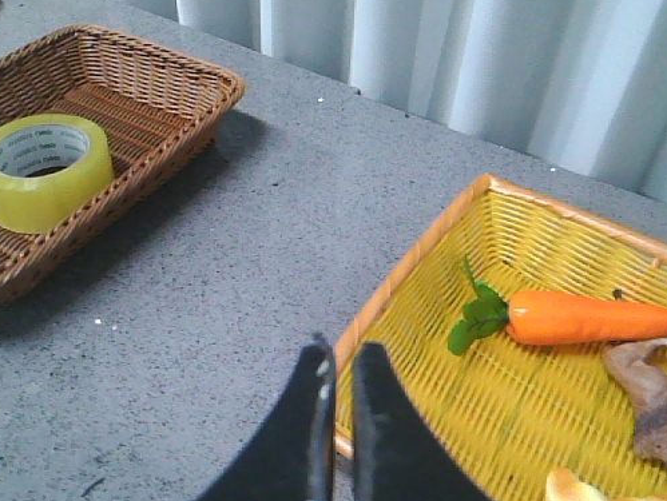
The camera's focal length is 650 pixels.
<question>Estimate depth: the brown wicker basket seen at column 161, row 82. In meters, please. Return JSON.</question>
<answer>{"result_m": 0.678}</answer>
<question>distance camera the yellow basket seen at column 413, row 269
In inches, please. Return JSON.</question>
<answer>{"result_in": 18.8}</answer>
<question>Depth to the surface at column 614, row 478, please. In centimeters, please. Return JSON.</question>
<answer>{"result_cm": 42.7}</answer>
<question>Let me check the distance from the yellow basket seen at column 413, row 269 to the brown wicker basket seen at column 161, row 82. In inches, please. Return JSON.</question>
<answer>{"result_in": 14.4}</answer>
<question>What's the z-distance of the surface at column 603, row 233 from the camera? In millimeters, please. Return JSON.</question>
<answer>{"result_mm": 510}</answer>
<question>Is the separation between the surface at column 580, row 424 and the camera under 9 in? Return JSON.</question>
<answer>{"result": false}</answer>
